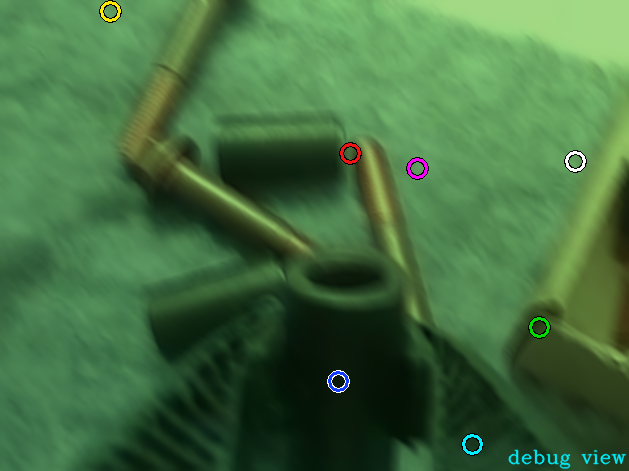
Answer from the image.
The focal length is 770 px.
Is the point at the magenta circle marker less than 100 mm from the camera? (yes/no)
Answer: no
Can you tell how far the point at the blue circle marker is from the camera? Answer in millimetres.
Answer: about 113 mm
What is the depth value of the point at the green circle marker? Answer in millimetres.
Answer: about 158 mm
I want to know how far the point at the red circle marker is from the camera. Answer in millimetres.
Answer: about 221 mm
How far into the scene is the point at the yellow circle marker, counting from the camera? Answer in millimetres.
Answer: about 249 mm
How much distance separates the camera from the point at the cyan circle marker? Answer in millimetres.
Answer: about 96 mm
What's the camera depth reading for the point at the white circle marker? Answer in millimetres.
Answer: about 219 mm
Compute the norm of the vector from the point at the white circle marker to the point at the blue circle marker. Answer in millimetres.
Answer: about 135 mm
